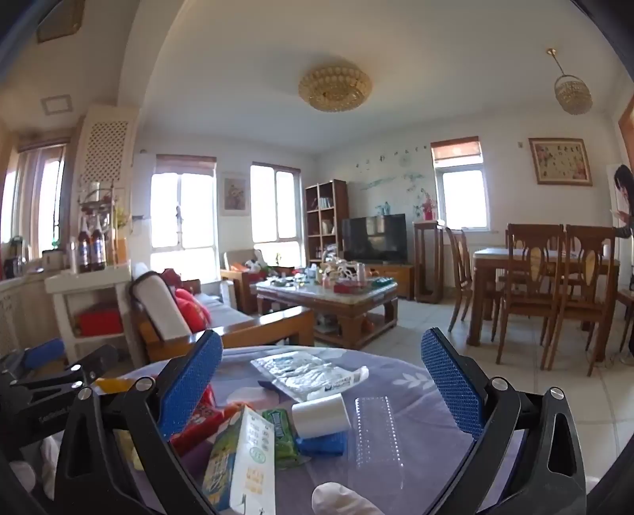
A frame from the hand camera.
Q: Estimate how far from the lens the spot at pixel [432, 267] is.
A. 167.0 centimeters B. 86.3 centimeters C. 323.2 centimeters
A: C
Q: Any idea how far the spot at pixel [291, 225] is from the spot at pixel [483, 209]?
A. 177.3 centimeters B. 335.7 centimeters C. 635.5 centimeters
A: B
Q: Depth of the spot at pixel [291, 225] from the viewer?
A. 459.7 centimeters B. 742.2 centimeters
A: A
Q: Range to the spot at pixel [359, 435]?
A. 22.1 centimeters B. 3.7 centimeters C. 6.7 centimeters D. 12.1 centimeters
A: A
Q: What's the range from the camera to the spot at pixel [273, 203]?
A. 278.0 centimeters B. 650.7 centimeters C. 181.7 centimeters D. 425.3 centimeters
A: D
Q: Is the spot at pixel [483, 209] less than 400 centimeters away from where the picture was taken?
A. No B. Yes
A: B
